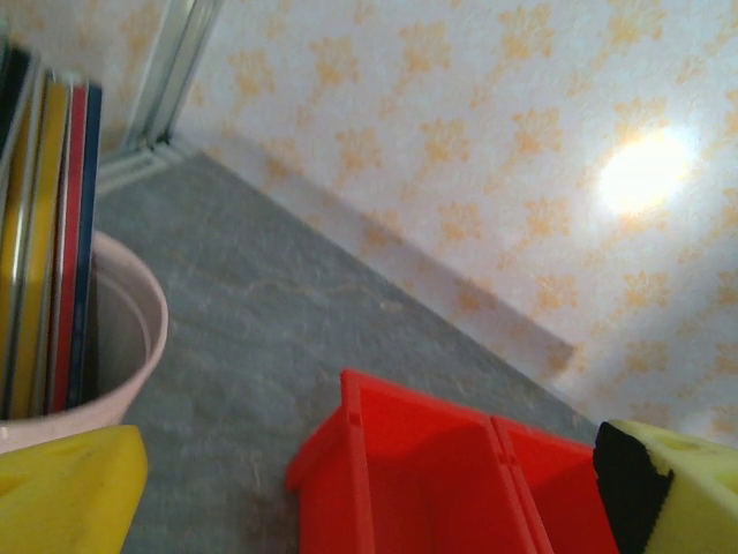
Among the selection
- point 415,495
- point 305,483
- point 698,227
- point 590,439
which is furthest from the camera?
point 590,439

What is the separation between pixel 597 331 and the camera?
0.547 m

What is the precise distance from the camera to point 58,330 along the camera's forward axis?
181 millimetres

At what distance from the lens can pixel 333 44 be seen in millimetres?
464

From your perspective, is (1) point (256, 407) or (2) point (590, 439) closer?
(1) point (256, 407)

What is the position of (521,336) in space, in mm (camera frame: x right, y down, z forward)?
(200, 74, 570)

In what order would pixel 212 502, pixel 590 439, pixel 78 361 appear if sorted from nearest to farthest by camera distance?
1. pixel 78 361
2. pixel 212 502
3. pixel 590 439

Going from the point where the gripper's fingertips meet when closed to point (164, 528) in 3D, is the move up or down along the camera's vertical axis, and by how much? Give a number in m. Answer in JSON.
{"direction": "down", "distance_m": 0.093}

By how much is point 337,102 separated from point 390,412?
345 millimetres

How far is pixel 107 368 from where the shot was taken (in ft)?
0.694

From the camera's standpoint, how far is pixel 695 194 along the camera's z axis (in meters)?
0.456

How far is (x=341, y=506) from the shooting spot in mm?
224

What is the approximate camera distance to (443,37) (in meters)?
0.440

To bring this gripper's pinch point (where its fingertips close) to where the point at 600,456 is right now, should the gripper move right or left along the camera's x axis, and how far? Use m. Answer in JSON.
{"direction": "right", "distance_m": 0.047}

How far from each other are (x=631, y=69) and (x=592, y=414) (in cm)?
41.2

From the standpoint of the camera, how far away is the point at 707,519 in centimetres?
6.4

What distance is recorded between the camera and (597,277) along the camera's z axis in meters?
0.516

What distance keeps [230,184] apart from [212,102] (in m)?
0.103

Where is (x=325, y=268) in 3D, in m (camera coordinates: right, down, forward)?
(-0.040, -0.010, 0.487)

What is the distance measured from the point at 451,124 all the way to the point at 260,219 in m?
0.226

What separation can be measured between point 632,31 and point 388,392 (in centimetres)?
39.3

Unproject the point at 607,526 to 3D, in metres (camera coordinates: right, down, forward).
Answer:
(0.179, 0.182, 0.329)

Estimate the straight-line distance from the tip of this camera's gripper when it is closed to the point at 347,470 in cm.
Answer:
14.6

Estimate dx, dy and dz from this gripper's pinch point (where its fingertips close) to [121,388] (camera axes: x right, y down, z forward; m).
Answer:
(-0.081, 0.002, 0.055)

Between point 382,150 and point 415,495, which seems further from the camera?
point 382,150

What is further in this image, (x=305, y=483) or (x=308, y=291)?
(x=308, y=291)

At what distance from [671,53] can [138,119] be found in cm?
54.0
